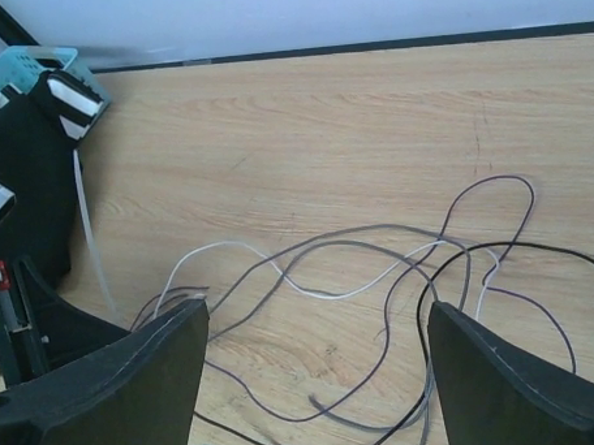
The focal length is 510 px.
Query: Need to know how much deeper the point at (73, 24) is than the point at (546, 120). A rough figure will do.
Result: 39 cm
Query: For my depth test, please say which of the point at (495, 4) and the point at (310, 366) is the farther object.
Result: the point at (495, 4)
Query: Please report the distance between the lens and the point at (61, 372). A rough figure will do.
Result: 9 cm
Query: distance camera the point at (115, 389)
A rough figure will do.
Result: 8 cm
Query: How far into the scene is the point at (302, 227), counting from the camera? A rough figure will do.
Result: 49 cm
